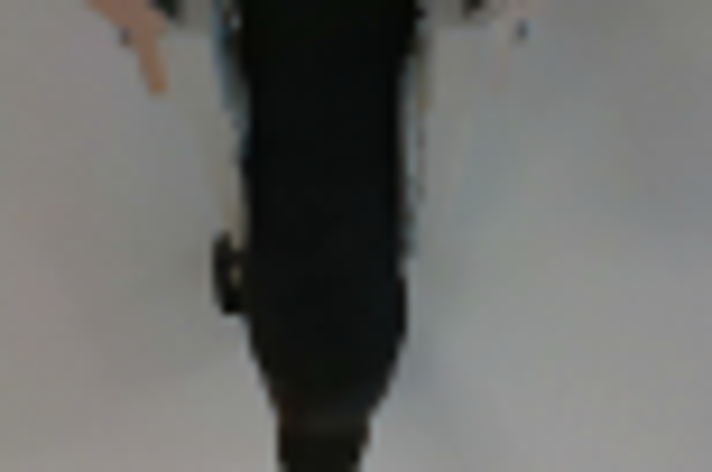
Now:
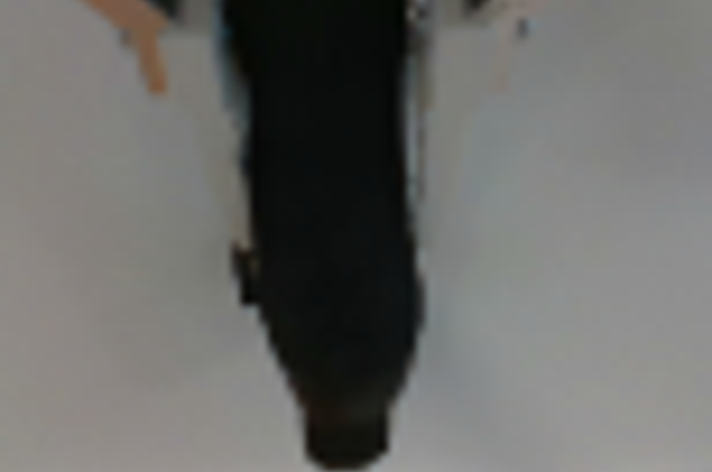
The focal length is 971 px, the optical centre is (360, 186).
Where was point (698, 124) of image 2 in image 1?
[570, 160]
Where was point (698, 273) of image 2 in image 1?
[571, 309]
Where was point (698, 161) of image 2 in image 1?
[570, 197]
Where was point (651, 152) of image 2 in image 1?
[525, 185]
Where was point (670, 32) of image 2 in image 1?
[543, 65]
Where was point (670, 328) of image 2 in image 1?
[545, 364]
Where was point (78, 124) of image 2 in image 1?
out of view
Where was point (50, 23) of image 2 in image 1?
out of view
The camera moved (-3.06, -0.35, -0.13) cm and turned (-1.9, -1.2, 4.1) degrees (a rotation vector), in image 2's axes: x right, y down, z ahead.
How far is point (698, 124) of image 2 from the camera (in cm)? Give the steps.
In image 1: (570, 160)
Lens distortion: small
With the camera's turn undone = (570, 160) rotated by (1.9, 1.2, -4.1) degrees = (588, 112)
Shift in x = 588 - 698 = -110 px
Pixels from centre = 588 - 360 = 228 px
Depth = (focal length * move right - pixels from centre * move ahead) / shift = (971 * (-3.06) - 228 * (-0.13)) / (-110) = (-2971.26 - (-29.64)) / (-110) = -2941.62 / (-110) = 26.7 cm
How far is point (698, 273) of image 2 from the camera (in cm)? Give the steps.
In image 1: (571, 309)
Lens distortion: small
With the camera's turn undone = (571, 309) rotated by (1.9, 1.2, -4.1) degrees = (599, 261)
Shift in x = 599 - 698 = -99 px
Pixels from centre = 599 - 360 = 239 px
Depth = (focal length * move right - pixels from centre * move ahead) / shift = (971 * (-3.06) - 239 * (-0.13)) / (-99) = (-2971.26 - (-31.07)) / (-99) = -2940.19 / (-99) = 29.7 cm
